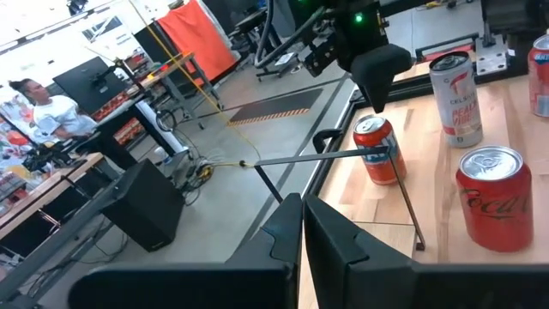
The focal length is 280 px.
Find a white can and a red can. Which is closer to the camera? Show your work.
White can: at (450, 72), depth ≈ 41.2 cm
Red can: at (492, 175), depth ≈ 27.9 cm
Compare the depths: 27.9 < 41.2
Answer: red can
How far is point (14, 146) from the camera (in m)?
2.857
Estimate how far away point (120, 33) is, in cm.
461.0
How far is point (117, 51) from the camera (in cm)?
459.0
